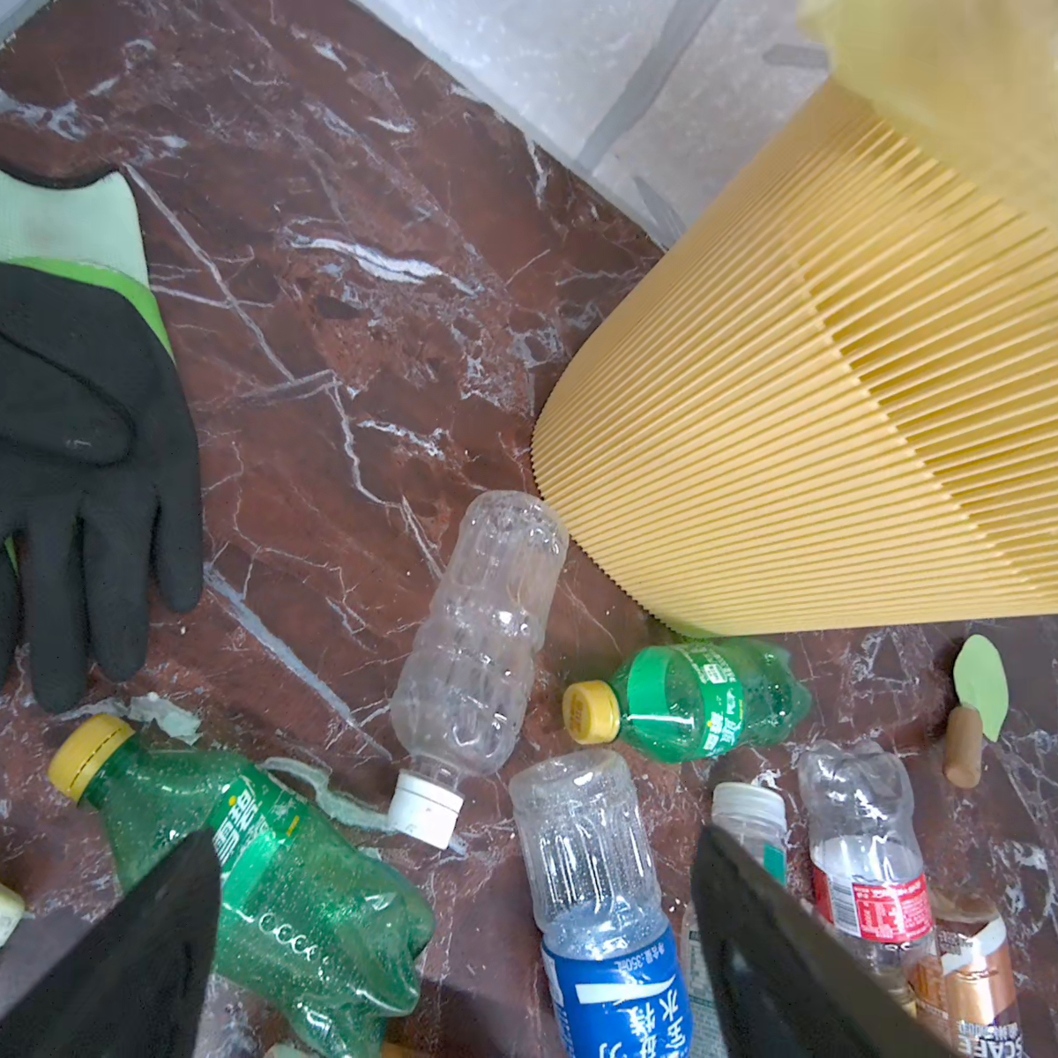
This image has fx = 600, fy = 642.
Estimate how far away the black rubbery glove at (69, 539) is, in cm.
26.1
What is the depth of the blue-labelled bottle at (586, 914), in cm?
28.3
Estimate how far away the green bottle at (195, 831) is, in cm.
22.1
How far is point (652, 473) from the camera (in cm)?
31.1
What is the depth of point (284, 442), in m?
0.324
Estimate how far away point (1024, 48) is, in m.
0.144
